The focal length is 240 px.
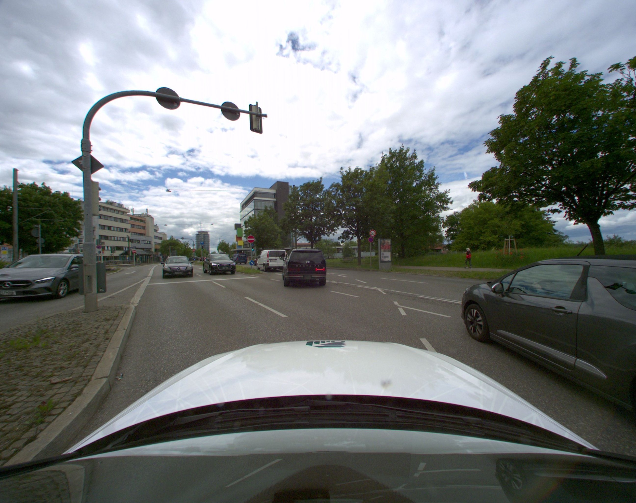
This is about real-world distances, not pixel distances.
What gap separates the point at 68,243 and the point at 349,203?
128 feet

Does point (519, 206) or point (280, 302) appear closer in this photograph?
point (280, 302)

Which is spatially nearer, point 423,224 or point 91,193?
point 91,193

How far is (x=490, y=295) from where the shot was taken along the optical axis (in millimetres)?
3666

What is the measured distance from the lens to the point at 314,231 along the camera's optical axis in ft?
101

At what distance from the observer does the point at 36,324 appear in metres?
4.72

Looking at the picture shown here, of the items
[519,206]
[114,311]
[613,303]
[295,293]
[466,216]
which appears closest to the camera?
[613,303]

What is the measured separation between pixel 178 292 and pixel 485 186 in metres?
14.6

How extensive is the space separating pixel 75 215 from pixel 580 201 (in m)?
53.2

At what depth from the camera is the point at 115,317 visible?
506 centimetres

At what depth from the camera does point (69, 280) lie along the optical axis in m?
8.66

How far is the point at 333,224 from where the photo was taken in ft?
86.1

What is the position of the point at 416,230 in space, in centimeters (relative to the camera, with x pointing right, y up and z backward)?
(1139, 229, -2893)

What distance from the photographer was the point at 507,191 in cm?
1203

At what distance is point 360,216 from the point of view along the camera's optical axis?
70.1ft

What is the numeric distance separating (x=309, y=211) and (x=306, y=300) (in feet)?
62.6

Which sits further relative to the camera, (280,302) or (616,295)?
(280,302)

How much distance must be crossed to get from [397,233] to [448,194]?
7.04 metres

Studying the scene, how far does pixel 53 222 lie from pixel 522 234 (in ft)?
250

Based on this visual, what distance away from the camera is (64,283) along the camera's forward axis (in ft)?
27.6

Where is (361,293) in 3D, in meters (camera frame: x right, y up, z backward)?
(1.40, -1.54, -8.49)

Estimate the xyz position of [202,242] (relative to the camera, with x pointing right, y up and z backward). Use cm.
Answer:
(-2142, 132, -4251)

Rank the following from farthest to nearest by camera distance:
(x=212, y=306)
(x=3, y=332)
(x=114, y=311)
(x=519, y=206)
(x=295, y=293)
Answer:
(x=519, y=206) → (x=295, y=293) → (x=212, y=306) → (x=114, y=311) → (x=3, y=332)
